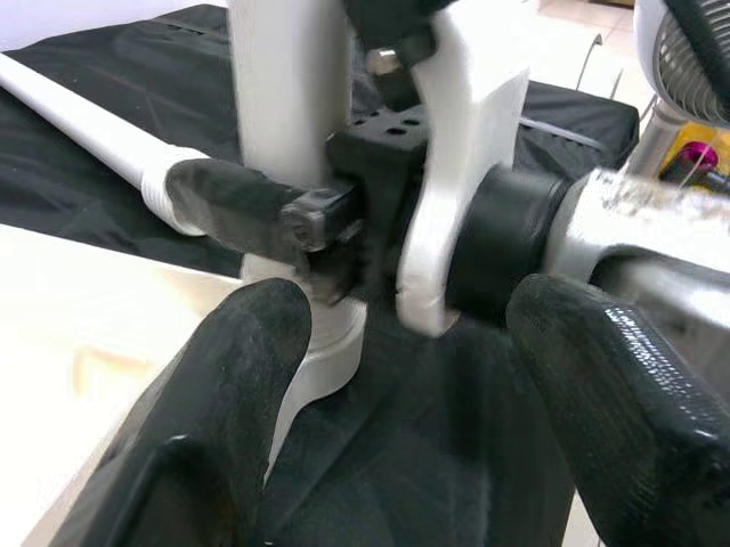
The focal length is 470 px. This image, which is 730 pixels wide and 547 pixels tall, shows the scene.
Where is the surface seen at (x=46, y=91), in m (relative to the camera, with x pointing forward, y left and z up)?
(0.322, 0.226, 0.126)

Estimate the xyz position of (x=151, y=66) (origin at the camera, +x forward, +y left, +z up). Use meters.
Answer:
(0.445, 0.211, 0.199)

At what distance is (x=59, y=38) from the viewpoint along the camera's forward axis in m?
0.486

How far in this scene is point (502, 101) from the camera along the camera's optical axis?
4.61 inches

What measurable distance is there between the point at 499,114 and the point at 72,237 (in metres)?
0.245

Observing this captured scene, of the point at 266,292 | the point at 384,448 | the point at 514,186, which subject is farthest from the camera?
the point at 384,448

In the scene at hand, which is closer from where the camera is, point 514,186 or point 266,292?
point 266,292

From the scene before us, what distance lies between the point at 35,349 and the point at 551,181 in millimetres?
209

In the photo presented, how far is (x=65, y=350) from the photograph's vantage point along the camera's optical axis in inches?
7.65

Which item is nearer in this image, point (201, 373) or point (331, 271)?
point (201, 373)

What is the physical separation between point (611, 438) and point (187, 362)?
6.0 centimetres

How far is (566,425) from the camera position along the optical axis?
3.03 inches

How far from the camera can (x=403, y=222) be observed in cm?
12.3

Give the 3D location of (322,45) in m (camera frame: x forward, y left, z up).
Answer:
(0.126, 0.013, 0.062)

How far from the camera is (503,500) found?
0.566 ft

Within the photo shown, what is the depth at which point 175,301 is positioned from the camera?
204 mm

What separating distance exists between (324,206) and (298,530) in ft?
0.377

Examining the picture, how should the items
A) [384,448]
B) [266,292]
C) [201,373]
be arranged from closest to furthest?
[201,373] → [266,292] → [384,448]

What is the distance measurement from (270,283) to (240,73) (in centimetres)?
7.3

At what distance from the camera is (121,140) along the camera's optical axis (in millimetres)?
276

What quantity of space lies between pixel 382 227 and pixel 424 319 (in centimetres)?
2.7

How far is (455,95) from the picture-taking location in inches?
4.14

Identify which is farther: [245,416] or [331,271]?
[331,271]
